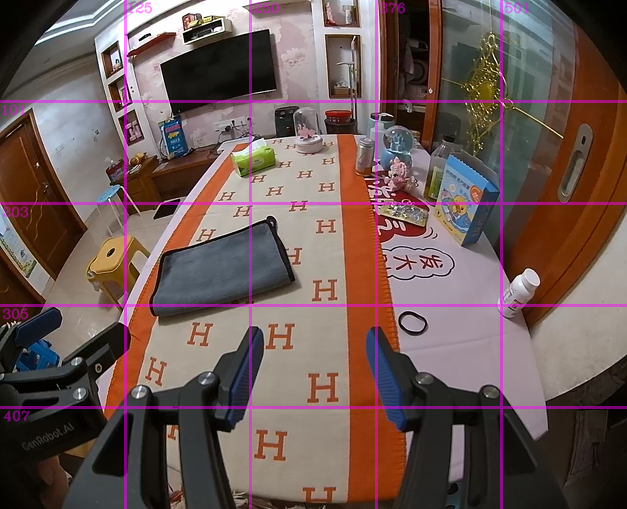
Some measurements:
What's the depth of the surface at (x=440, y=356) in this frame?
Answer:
About 13.0 inches
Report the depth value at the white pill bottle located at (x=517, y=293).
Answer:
About 12.2 inches
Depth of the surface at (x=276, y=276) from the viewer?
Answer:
About 16.8 inches
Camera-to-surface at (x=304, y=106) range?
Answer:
About 72.4 inches
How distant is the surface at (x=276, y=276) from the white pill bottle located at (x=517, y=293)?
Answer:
About 17.4 inches
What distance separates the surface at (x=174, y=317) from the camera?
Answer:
About 16.0 inches
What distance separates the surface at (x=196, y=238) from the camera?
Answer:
About 21.9 inches
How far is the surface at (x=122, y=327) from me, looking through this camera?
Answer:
About 4.2 inches
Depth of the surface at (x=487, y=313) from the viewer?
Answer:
About 14.4 inches
